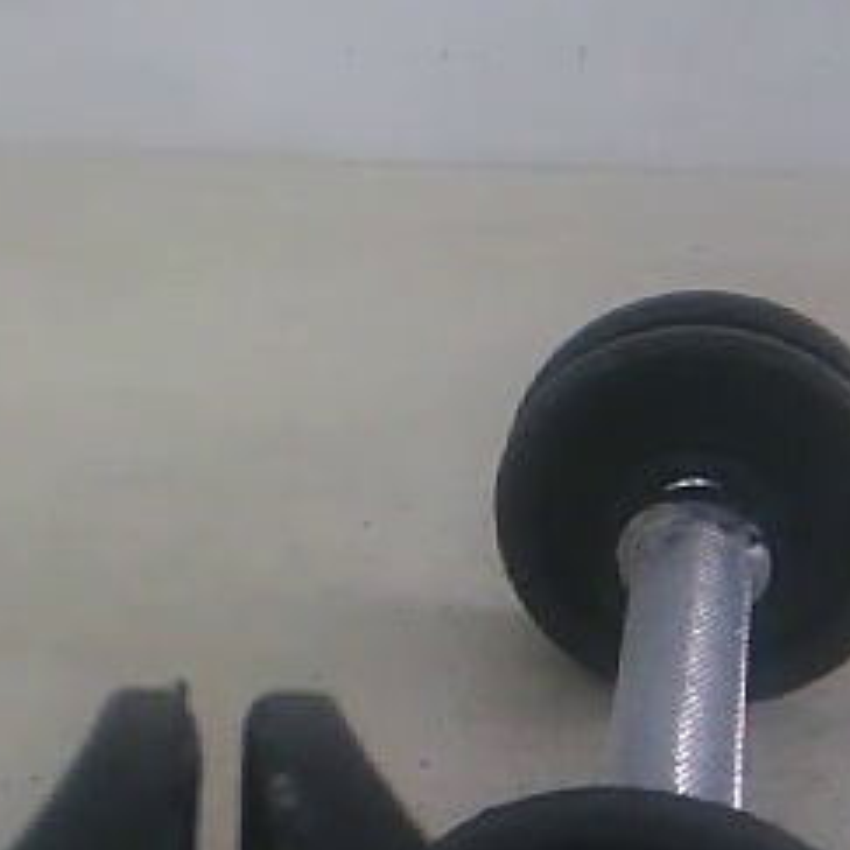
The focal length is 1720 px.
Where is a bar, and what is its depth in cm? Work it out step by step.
Pixel: (697, 669)
Opposite edges: (620, 648), (746, 653)
Apparent size = sqrt((746 - 620)**2 + (653 - 648)**2) = 126 px
True size ~ 2.5 cm
Distance from the camera = focal length * true size / apparent size = 1720 * 2.5 / 126 = 34.1 cm
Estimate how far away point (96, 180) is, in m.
0.652
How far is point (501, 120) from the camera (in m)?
0.668
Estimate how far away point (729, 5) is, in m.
0.641
